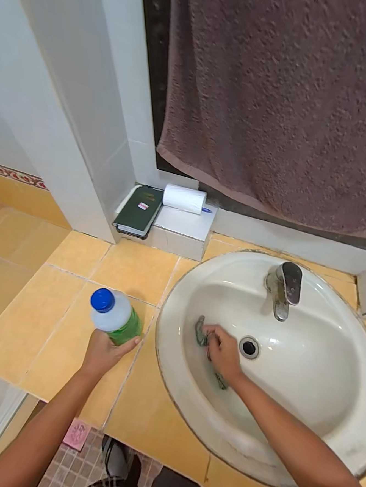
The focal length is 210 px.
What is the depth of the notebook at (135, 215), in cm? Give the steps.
Edge pixels: (151, 186), (127, 234)
Real span ≈ 13.6 cm
Apparent span = √((151 - 127)² + (234 - 186)²) = 54 px
Depth = focal length × real span / apparent span = 210 × 13.6 / 54 = 52.9 cm
